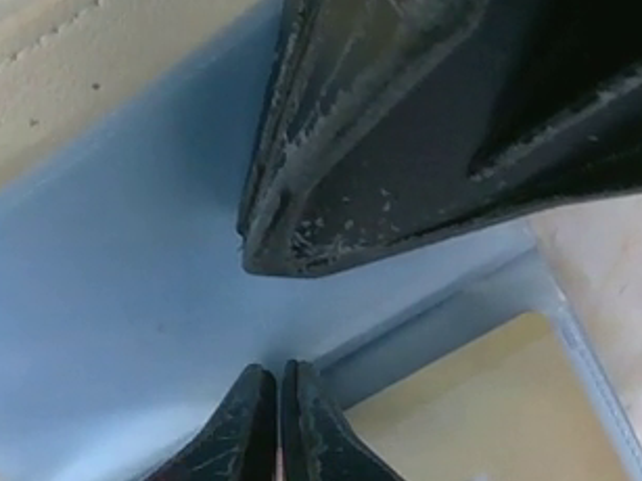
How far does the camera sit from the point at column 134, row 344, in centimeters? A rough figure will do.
14 centimeters
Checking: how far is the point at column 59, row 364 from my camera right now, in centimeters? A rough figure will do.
14 centimeters
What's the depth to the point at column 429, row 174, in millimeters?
107 millimeters
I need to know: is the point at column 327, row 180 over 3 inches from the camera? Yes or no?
yes
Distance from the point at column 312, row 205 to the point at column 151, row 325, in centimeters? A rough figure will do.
4 centimeters
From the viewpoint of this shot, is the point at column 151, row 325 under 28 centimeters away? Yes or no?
yes
